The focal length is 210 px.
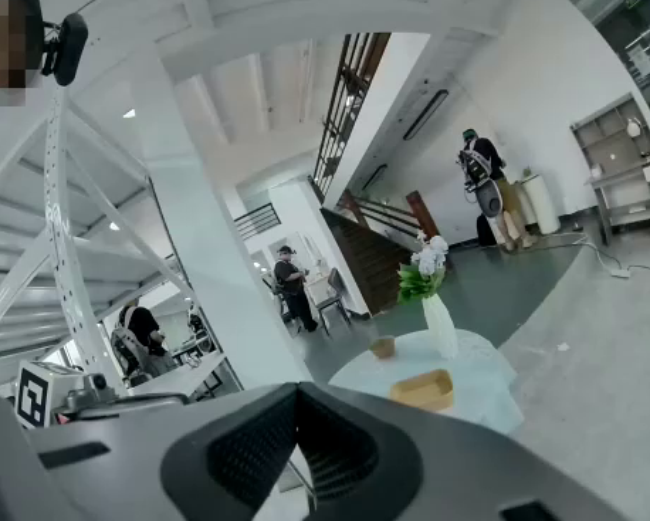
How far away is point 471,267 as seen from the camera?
104.80 inches

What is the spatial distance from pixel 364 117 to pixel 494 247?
283.5 cm

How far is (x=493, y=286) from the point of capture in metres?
1.868

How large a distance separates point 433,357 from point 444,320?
0.539ft

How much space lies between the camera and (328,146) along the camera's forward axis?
5.197 m

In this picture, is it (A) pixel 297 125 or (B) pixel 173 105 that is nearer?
(B) pixel 173 105

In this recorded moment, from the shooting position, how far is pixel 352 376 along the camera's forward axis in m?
0.770

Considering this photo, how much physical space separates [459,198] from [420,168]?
1.003 meters

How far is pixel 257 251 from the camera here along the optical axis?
242.82 inches

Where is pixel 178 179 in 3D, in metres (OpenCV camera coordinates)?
(-0.557, -0.325, 0.694)

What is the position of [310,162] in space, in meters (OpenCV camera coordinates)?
(-0.451, -3.323, 6.971)

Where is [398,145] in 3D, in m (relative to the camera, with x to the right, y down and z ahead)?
(1.609, -2.477, 4.341)

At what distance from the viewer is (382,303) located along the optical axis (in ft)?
9.575

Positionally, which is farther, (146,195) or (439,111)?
(439,111)

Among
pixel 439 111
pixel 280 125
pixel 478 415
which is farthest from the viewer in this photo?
pixel 280 125

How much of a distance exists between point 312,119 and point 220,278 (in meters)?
7.928

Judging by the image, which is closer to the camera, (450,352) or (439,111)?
(450,352)

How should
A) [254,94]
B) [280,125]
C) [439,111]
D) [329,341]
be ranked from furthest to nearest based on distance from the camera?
[280,125] → [254,94] → [439,111] → [329,341]

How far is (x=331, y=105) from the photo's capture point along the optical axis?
3860 millimetres

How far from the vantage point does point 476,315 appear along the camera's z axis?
1562mm

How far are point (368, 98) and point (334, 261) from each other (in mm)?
2485

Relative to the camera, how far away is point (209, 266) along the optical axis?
67.9cm

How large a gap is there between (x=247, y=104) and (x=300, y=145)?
2.197m
